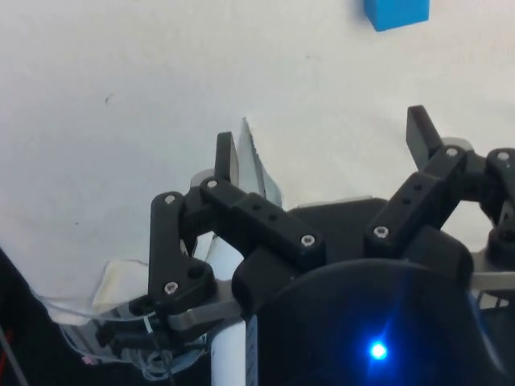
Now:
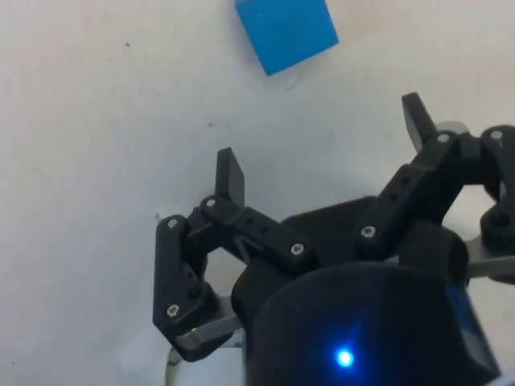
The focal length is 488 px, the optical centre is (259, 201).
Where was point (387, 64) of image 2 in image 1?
[438, 37]
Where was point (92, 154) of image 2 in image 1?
[214, 63]
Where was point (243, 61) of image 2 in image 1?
[347, 15]
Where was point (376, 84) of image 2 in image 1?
[427, 49]
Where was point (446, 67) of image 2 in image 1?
[473, 47]
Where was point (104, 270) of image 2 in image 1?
[185, 157]
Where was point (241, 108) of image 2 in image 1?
[333, 49]
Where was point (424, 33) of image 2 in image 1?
[467, 21]
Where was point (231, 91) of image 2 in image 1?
[330, 35]
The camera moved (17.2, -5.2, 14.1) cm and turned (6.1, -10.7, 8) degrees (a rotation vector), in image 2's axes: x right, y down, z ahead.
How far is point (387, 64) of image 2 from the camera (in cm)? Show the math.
In image 1: (438, 37)
Lens distortion: small
Without the rotation = (438, 37) rotated by (-6.1, 10.7, -8) degrees = (518, 51)
Parallax in x = 518 − 387 = 131 px
Pixels from centre = 518 − 259 = 259 px
Depth = (focal length × move right − pixels from centre × move ahead) / parallax = (488 × 17.2 − 259 × 14.1) / 131 = (8393.6 − 3651.9) / 131 = 4741.7 / 131 = 36.2 cm
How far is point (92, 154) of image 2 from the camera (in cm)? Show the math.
In image 1: (214, 63)
Lens distortion: small
Without the rotation = (214, 63) rotated by (-6.1, 10.7, -8) degrees = (290, 119)
Parallax in x = 290 − 92 = 198 px
Pixels from centre = 290 − 259 = 31 px
Depth = (focal length × move right − pixels from centre × move ahead) / parallax = (488 × 17.2 − 31 × 14.1) / 198 = (8393.6 − 437.1) / 198 = 7956.5 / 198 = 40.2 cm
